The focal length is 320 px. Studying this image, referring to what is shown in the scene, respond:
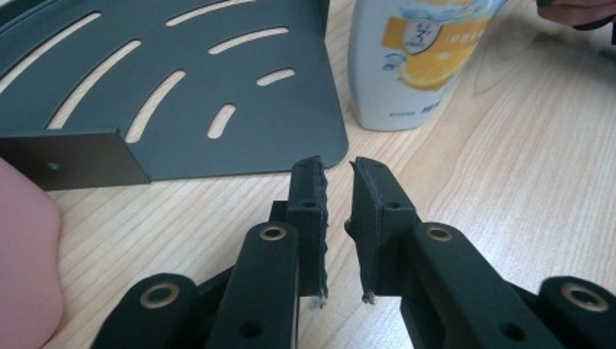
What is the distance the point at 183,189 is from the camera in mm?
151

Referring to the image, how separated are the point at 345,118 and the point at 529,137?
11.1 cm

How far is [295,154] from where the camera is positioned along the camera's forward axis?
6.48 inches

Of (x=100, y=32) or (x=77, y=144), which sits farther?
(x=100, y=32)

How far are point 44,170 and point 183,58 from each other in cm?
9.9

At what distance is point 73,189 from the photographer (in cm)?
14.6

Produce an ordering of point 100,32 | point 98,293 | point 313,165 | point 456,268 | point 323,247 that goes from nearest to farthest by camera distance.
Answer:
1. point 456,268
2. point 323,247
3. point 313,165
4. point 98,293
5. point 100,32

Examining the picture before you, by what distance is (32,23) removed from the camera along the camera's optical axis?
0.195 m

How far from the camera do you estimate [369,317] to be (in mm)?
129

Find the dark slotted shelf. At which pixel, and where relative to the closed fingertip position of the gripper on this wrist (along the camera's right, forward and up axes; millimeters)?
(166, 87), offset (-91, 67, 57)

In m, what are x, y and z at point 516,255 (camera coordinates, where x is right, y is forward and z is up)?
(0.099, 0.148, -0.038)

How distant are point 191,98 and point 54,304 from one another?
11.4cm

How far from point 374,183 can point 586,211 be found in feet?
0.487

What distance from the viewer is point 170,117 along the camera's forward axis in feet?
0.557

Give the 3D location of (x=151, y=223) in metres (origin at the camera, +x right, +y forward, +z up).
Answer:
(-0.070, 0.141, -0.022)

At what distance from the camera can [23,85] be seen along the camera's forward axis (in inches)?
6.76

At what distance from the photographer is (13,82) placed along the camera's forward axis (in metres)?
0.172

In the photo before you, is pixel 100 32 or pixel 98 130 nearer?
pixel 98 130
